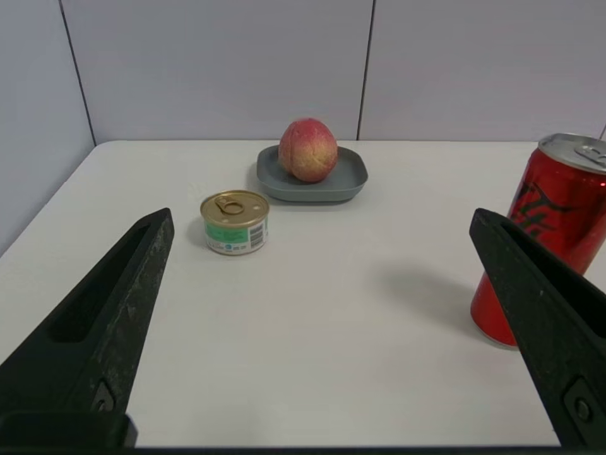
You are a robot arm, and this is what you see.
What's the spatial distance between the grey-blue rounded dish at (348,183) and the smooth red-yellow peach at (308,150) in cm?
6.8 cm
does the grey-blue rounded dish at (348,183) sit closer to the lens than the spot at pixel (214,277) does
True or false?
False
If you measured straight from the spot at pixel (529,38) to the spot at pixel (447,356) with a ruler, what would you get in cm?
48.5 cm
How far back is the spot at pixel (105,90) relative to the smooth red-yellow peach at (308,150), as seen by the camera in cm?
9.5 cm
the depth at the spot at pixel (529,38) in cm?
56.1 cm
